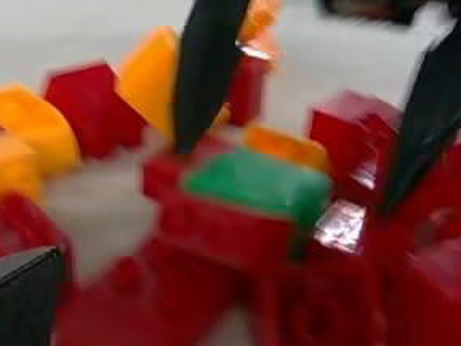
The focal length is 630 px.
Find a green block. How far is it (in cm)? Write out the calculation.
Location: (247, 178)
Endpoints: (204, 166), (327, 205)
Size in pixels = sqrt((327 - 204)^2 + (205 - 166)^2) = 129 px
True size: about 4.0 cm
Distance = focal length * true size / size in pixels = 630 * 4.0 / 129 = 19.5 cm
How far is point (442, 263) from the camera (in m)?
0.179
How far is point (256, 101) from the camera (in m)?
0.306
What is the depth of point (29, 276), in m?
0.087
